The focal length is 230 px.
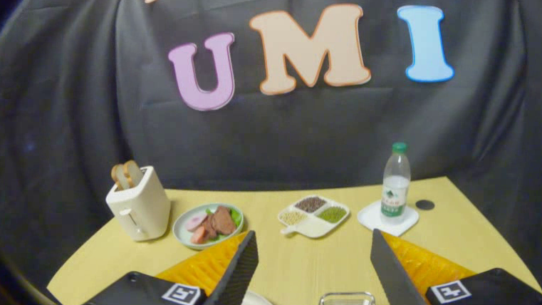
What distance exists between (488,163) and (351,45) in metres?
0.67

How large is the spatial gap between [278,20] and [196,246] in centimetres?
79.3

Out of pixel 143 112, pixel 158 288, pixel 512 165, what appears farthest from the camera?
pixel 143 112

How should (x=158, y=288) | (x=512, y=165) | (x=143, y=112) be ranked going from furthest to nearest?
(x=143, y=112) > (x=512, y=165) > (x=158, y=288)

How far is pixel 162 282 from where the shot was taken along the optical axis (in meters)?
0.07

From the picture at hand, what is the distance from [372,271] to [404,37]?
0.74m

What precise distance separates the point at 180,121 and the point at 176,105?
0.240ft

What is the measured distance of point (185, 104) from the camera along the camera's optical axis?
85.6cm

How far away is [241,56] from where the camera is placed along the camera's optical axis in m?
0.73

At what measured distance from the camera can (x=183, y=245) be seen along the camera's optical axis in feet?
1.82

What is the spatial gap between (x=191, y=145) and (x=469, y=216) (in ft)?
3.19

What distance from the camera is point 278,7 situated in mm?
639

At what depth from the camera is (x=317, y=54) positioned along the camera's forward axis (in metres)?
0.67

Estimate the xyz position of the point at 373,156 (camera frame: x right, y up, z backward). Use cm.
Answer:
(34.1, -1.6, -72.7)

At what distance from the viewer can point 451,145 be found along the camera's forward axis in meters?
0.60

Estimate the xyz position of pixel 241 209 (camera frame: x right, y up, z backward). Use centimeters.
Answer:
(-9.3, -19.6, -68.4)

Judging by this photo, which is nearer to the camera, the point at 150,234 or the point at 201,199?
the point at 150,234

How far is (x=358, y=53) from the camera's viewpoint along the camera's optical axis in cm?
62.5

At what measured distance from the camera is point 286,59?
0.70 metres

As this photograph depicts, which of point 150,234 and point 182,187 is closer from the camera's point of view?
point 150,234

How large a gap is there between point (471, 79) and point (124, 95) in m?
1.42

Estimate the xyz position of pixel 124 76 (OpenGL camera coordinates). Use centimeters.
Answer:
(-72.2, 39.6, -90.1)
